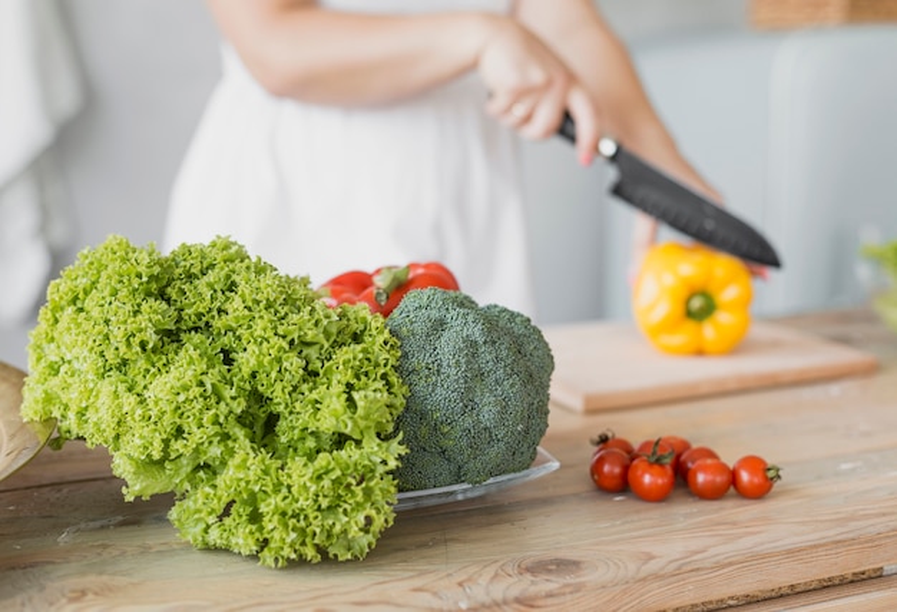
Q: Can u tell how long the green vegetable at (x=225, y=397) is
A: 24 cm
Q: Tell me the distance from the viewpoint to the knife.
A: 161 cm
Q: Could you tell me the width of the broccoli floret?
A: 12 cm
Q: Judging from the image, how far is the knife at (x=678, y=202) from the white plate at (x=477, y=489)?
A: 53 cm
